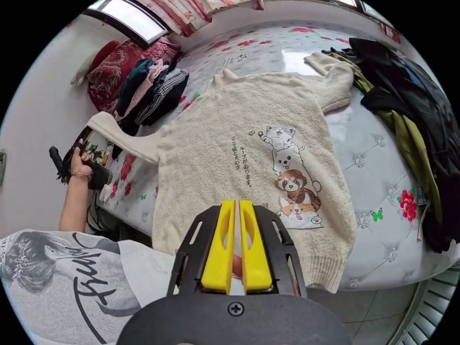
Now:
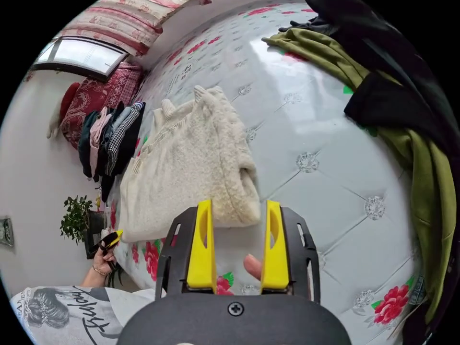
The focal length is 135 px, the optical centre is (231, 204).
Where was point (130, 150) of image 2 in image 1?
[174, 102]
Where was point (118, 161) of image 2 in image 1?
[157, 110]
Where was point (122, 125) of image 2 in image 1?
[172, 80]
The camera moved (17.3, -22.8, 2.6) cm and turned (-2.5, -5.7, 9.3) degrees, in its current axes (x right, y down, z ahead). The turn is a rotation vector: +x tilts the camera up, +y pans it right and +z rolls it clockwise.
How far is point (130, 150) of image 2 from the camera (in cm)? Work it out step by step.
Same point in image 1: (174, 102)
Lens distortion: too large to triangulate
Depth by eye ≈ 51.7 cm
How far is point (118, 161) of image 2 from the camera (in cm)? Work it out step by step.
Same point in image 1: (157, 110)
Lens distortion: too large to triangulate
Depth by eye ≈ 52.5 cm
